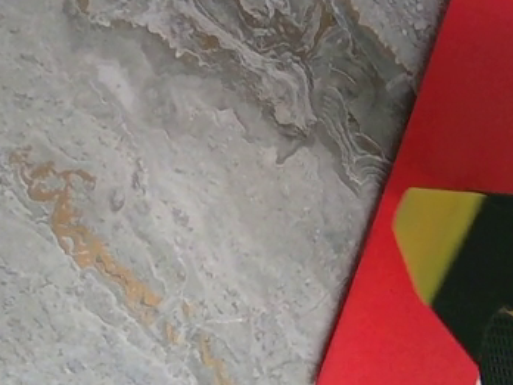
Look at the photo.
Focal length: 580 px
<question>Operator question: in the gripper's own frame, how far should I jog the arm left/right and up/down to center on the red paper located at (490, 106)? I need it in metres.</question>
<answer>Move the gripper 0.131 metres to the right and 0.032 metres down.</answer>
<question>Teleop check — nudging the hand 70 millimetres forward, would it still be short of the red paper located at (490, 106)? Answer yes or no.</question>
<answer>yes</answer>
